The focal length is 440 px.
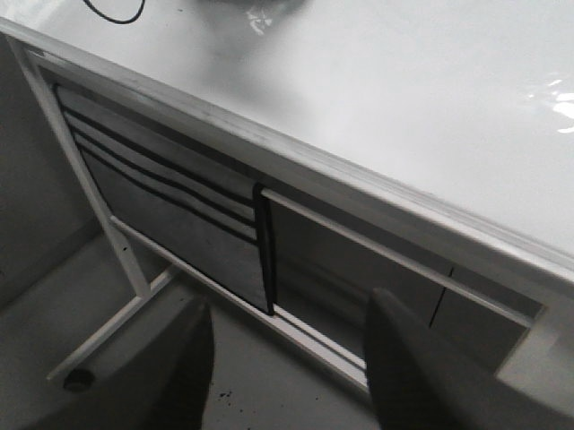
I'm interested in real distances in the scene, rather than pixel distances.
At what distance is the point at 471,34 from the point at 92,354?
44.44 inches

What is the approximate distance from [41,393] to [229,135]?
98.7 centimetres

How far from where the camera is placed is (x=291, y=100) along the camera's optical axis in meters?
0.38

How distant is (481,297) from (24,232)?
1143 mm

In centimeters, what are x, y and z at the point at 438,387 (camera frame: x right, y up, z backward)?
(2.4, -3.0, -7.2)

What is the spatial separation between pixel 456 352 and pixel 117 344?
120.1cm

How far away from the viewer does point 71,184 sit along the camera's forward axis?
1.19 meters

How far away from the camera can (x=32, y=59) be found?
64.3 cm

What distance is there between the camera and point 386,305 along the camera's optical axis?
103 millimetres

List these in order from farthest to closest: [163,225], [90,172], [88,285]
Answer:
[88,285], [90,172], [163,225]

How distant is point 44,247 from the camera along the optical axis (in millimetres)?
1224

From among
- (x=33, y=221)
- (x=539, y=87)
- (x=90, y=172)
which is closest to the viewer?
(x=539, y=87)

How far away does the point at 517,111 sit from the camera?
295 millimetres

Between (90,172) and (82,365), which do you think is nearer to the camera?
(90,172)

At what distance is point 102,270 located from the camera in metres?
1.30

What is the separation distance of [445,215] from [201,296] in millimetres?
1004

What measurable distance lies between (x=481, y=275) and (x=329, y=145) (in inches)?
6.67

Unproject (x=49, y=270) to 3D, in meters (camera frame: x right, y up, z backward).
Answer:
(-0.694, -0.186, -1.277)

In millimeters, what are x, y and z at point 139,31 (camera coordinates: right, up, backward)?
(-156, 180, -458)

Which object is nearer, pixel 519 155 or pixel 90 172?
pixel 519 155

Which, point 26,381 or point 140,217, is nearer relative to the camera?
point 140,217

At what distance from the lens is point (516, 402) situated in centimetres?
6.8

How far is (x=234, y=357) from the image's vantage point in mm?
1115
